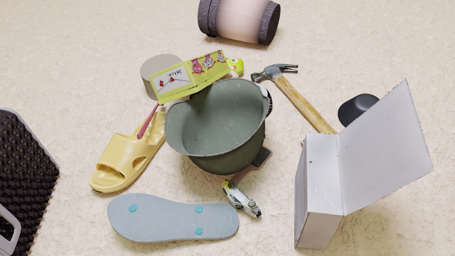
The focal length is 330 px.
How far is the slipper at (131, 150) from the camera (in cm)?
79.2
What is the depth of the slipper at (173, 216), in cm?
67.1
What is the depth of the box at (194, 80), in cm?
84.1
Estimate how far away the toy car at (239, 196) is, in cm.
68.2
